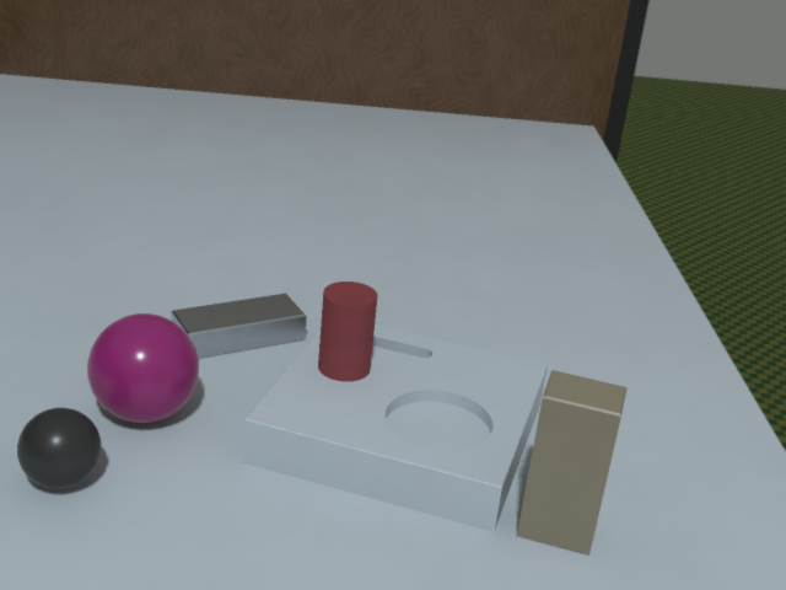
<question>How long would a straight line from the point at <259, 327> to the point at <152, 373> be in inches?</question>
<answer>4.1 in</answer>
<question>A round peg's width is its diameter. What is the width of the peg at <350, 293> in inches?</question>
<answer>1.0 in</answer>
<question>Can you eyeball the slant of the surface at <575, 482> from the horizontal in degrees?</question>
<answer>90 deg</answer>
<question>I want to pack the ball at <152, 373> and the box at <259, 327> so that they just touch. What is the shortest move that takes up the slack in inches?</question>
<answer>1.1 in</answer>
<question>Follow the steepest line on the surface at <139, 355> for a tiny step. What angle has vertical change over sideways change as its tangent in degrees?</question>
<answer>47 deg</answer>
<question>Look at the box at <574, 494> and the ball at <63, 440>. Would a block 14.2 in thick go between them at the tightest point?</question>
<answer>No</answer>
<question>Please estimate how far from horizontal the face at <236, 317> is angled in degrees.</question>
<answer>0 deg</answer>
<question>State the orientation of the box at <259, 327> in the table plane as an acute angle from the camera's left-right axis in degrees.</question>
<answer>28 deg</answer>
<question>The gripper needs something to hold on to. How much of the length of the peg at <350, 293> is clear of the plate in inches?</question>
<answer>1.6 in</answer>
